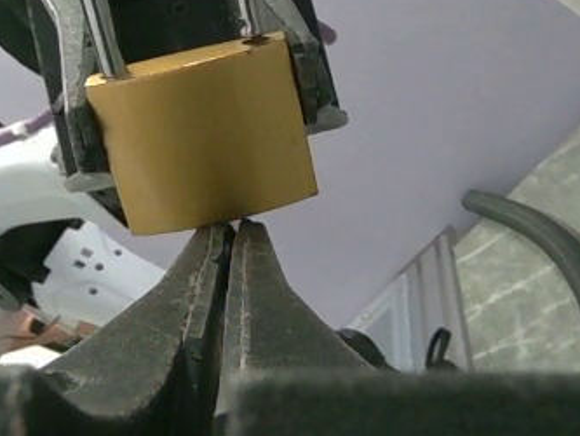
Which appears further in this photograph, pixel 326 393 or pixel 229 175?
pixel 229 175

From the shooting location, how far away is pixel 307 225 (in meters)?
0.85

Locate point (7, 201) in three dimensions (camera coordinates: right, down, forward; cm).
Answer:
(-17.4, -1.0, 46.0)

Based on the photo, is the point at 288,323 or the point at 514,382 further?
the point at 288,323

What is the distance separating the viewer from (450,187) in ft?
2.66

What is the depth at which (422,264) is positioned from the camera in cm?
83.8

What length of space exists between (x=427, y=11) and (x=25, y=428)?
0.72 m

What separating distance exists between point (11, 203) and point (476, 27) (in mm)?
466

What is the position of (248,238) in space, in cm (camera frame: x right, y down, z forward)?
(-0.7, 0.3, 12.9)

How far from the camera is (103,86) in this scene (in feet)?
0.42

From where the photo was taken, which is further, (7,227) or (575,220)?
(575,220)

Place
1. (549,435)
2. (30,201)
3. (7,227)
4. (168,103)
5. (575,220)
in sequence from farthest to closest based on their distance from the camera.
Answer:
(575,220), (7,227), (30,201), (168,103), (549,435)

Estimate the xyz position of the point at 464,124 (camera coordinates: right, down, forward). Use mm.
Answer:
(176, -96, 770)

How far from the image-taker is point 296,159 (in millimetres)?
135

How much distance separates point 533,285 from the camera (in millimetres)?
644

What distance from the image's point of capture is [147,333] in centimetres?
8.8

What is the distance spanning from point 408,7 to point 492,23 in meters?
0.08

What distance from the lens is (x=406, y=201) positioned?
2.704 ft

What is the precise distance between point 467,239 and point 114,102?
27.27 inches

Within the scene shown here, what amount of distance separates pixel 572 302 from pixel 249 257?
0.52 meters

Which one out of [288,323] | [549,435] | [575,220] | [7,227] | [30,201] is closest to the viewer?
[549,435]

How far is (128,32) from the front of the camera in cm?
19.7

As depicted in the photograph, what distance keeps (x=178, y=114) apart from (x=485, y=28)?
0.64 metres
